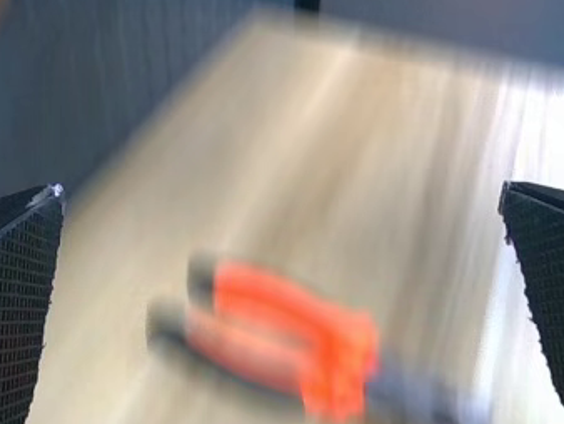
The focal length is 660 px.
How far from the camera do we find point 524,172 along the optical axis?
46.9 centimetres

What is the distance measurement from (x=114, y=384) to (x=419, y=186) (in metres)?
0.237

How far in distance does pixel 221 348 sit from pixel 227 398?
24mm

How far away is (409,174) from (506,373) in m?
0.158

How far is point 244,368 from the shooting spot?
32.7 cm

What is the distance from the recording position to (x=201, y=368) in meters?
0.341

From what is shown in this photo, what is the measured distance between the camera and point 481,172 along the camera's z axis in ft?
1.529

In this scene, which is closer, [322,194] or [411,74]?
[322,194]

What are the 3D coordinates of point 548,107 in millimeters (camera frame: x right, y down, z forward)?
(212, -84, 535)

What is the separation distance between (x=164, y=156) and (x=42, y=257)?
0.364 m

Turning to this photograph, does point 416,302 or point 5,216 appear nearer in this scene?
point 5,216

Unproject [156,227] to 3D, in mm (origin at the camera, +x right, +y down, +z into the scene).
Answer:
(-77, 10, 403)

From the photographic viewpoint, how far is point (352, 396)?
0.316 m

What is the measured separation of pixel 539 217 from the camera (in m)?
0.100

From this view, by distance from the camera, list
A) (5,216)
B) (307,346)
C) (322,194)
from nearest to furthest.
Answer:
1. (5,216)
2. (307,346)
3. (322,194)

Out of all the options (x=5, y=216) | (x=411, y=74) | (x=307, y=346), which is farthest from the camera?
(x=411, y=74)

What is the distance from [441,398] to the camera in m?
0.320

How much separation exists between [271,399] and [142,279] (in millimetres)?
103

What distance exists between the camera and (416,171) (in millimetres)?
464

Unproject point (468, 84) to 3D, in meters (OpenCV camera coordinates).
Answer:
(0.154, -0.106, 0.550)

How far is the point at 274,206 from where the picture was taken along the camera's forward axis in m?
0.428

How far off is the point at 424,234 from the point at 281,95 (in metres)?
0.170

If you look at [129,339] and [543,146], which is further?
[543,146]
